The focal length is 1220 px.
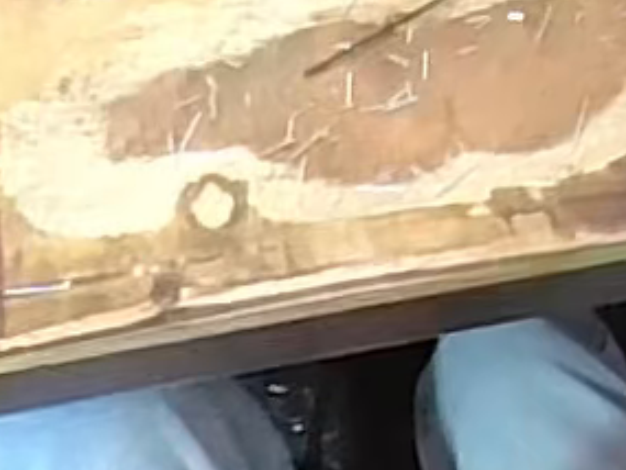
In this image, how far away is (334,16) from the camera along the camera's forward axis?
0.48 metres

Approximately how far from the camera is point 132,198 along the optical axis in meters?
0.45

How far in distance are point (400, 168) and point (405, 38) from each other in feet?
0.20

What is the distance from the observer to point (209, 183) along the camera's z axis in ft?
1.48

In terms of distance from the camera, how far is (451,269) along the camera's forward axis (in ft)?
1.40

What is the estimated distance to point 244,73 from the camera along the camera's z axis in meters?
0.48

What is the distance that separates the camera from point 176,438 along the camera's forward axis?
49.5 cm

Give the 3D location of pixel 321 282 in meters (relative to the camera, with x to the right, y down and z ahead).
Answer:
(0.003, 0.016, 0.427)

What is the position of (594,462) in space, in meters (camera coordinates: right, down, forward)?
(0.137, 0.111, 0.596)

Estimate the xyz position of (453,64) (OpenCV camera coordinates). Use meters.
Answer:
(0.054, -0.066, 0.466)

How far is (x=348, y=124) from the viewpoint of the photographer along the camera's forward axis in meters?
0.46

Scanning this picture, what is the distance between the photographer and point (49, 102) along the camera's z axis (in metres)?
0.48

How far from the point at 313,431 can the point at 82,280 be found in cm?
90.3

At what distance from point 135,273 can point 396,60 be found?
0.418 ft

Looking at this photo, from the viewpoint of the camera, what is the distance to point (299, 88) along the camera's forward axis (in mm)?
470
